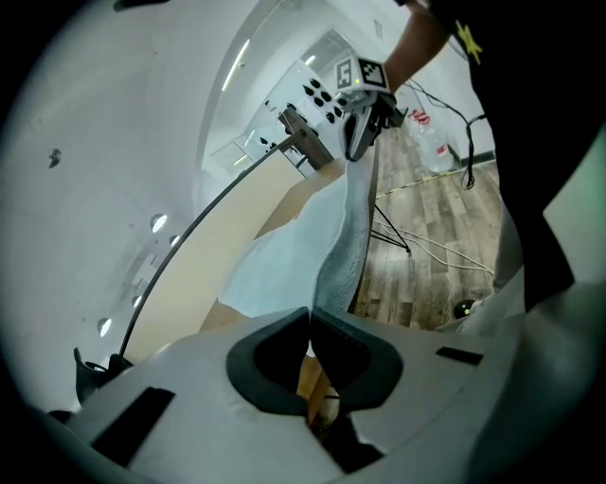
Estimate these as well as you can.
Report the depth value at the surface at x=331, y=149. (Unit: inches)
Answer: 117.6 inches
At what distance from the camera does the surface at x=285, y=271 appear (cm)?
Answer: 27.8 centimetres
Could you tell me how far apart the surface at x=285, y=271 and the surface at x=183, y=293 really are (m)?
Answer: 0.524 metres
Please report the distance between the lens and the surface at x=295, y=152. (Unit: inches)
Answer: 47.7 inches
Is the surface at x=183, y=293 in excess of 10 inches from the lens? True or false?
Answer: True
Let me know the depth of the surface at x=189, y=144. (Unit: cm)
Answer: 183.6 centimetres
